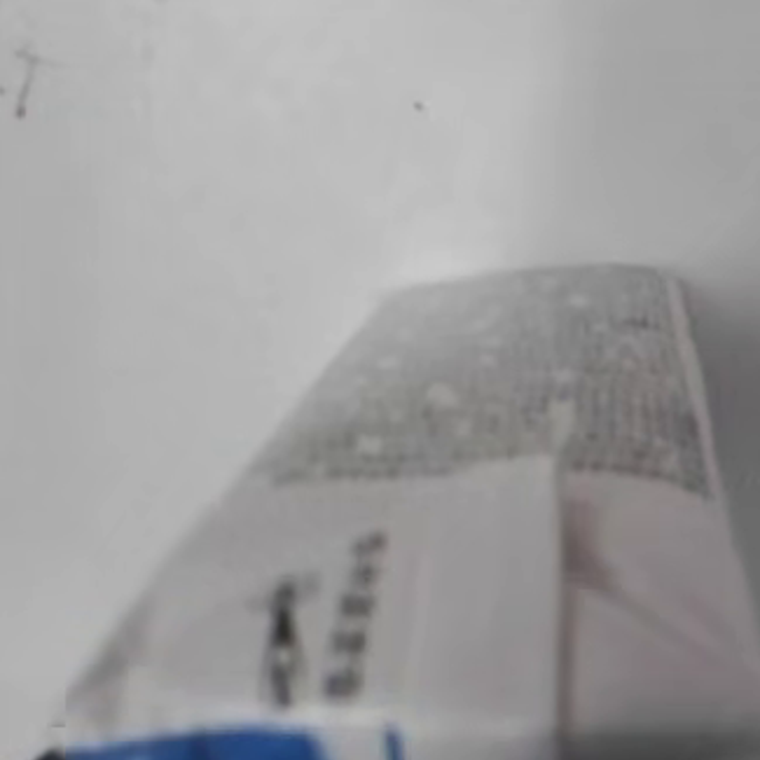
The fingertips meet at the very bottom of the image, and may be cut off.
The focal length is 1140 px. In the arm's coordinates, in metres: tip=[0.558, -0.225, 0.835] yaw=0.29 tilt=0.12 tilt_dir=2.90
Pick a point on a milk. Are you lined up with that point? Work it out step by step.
Milk: at (539, 681)
Where the gripper would land: (534, 562)
Offset right in the picture ≈ 0.006 m
Offset up in the picture ≈ 0.039 m, ignoring height (the point only appears below the landing spot because of the viewpoint)
Picture right, in the arm's axes = (cos(yaw), sin(yaw)) = (cos(0.29), sin(0.29)) = (0.958, 0.286)
Picture up, in the arm's axes = (-sin(yaw), cos(yaw)) = (-0.286, 0.958)
Move = offset right × picture right + offset up × picture up = 0.006 × (0.958, 0.286) + 0.039 × (-0.286, 0.958) = (-0.005, 0.039) m
New position = tip + move = (0.558, -0.225) + (-0.005, 0.039) = (0.553, -0.186) m
Distance to move = √((-0.005)² + 0.039²) = 0.039 m
Lined up (within 0.02 m)? 0.039 ≥ 0.02, so no
